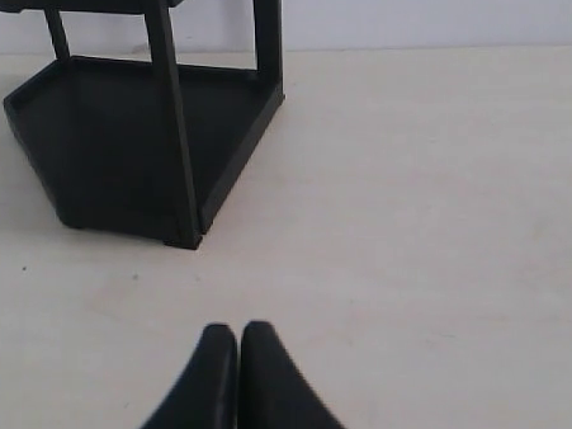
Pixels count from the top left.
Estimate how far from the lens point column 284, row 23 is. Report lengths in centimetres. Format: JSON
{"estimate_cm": 64.6}
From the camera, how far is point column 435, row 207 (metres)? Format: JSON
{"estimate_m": 0.440}
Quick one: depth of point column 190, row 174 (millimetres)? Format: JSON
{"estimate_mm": 392}
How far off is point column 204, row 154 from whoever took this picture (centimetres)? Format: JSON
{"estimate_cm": 47.0}
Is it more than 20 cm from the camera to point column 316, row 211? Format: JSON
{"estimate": true}
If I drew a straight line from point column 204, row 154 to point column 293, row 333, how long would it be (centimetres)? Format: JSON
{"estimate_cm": 17.5}
